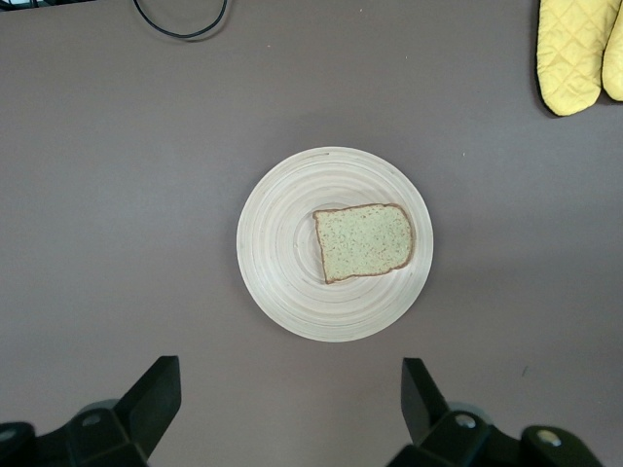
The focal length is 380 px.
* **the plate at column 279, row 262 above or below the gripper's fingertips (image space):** Above
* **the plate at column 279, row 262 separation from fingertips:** 17.6 inches
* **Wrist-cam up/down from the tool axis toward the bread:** Up
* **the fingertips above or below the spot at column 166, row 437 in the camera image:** Above
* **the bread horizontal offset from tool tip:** Right by 3.5 inches
